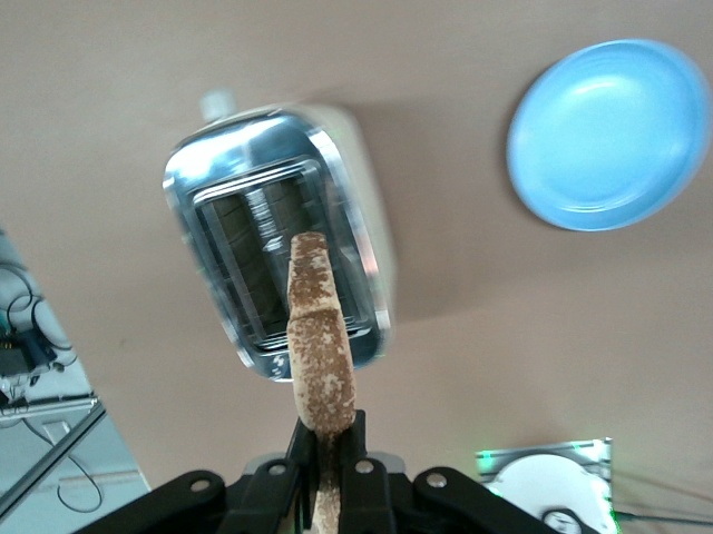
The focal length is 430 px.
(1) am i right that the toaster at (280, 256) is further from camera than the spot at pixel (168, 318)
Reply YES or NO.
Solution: NO
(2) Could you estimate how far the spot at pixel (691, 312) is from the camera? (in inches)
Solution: Depth: 21.6 in.
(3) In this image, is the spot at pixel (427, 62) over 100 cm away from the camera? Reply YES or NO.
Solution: NO
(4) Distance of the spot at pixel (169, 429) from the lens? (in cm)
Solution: Depth: 71.0 cm.
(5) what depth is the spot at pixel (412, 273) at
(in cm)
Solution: It's roughly 56.3 cm from the lens.
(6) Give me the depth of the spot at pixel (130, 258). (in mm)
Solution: Its depth is about 592 mm.
